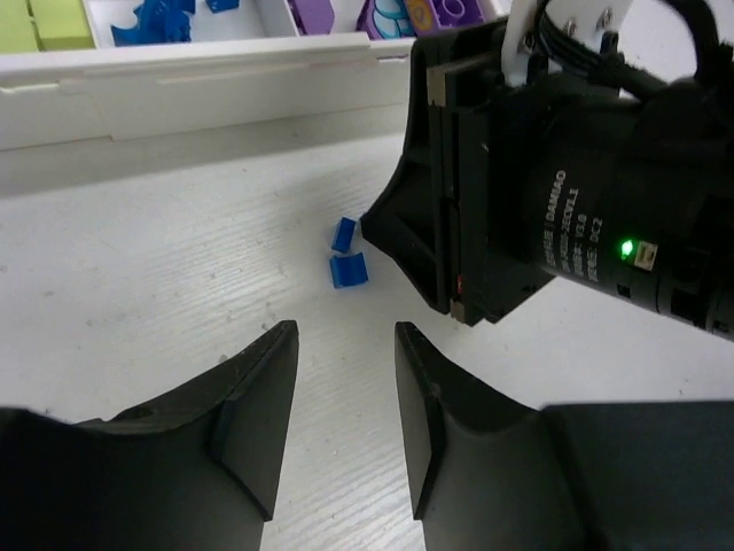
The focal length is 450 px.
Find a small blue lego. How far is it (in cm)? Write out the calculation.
Location: (348, 269)
Edges: (331, 273), (365, 267)
Size in pixels = sqrt((365 - 331)**2 + (273 - 267)**2) = 35 px
Physical size ~ 1.8 cm
Depth = focal length * physical size / size in pixels = 450 * 1.8 / 35 = 23.1 cm
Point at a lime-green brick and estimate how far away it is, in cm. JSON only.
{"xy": [62, 25], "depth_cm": 18.2}
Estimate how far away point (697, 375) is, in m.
0.301
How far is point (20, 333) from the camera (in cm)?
18.3
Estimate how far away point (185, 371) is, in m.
0.200
